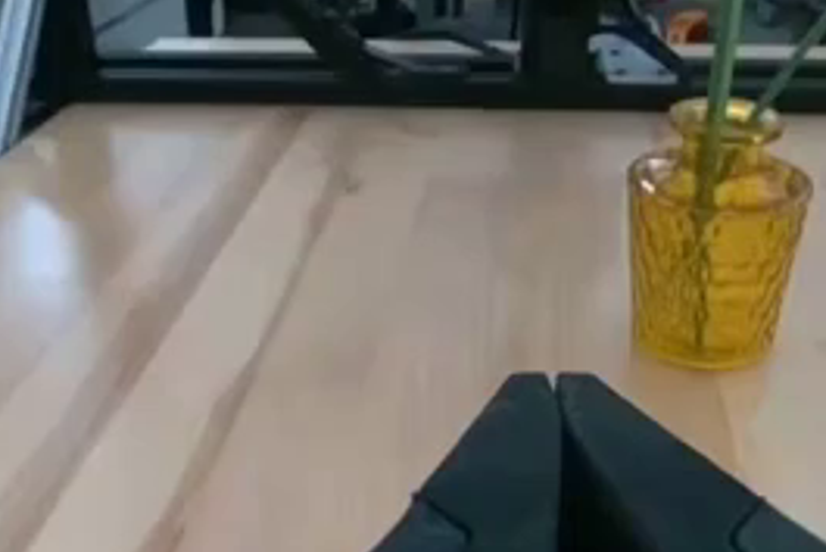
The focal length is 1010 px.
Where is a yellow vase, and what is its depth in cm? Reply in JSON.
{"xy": [712, 244], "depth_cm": 39.0}
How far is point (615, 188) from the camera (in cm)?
58.4
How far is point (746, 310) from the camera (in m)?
0.402
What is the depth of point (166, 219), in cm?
55.2
